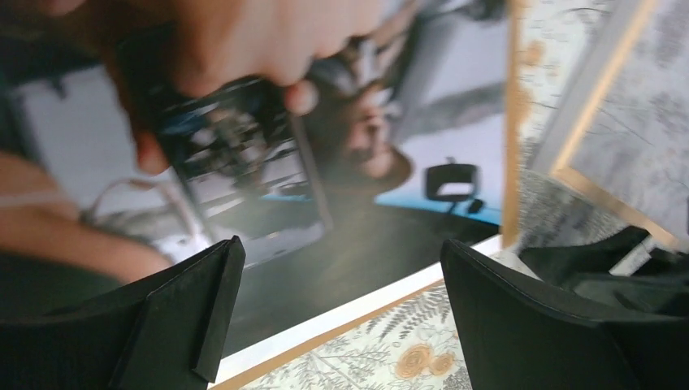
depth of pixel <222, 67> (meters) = 0.171
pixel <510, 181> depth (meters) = 0.287
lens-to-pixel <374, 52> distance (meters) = 0.201
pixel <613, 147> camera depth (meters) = 0.343
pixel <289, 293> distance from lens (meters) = 0.233
